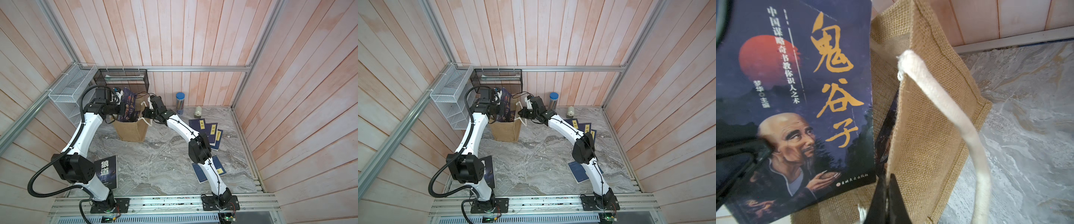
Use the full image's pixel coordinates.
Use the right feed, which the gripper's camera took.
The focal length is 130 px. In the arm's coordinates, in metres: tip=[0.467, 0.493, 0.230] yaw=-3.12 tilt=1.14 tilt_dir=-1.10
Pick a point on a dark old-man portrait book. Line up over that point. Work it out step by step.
Dark old-man portrait book: pixel (793, 97)
Going straight down, the gripper lands at: (968, 183)
Offset right in the image ≈ -0.037 m
Offset up in the image ≈ 0.055 m
Image right, in the arm's axes = (cos(yaw), sin(yaw)) = (cos(-3.12), sin(-3.12)) = (-1.000, -0.022)
Image up, in the arm's axes = (-sin(yaw), cos(yaw)) = (0.022, -1.000)
Move = offset right · image right + offset up · image up = -0.037 · (-1.000, -0.022) + 0.055 · (0.022, -1.000) = (0.038, -0.054) m
Goal = tip + move = (0.467, 0.493) + (0.038, -0.054) = (0.505, 0.439) m
Distance to move = √(0.038² + (-0.054)²) = 0.066 m
Lined up before the move (within 0.02 m)? 0.066 ≥ 0.02, so no
